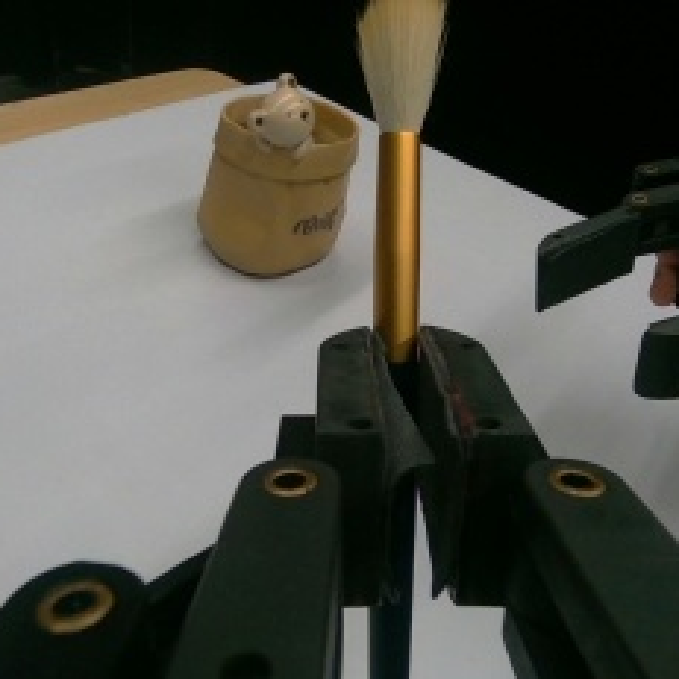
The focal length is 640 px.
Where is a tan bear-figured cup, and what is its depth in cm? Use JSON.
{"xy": [274, 192], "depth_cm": 32.8}
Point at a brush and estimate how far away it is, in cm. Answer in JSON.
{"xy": [407, 74], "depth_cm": 9.6}
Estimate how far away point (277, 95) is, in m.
0.300
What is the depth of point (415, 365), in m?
0.093
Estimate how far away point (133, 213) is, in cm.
38.9
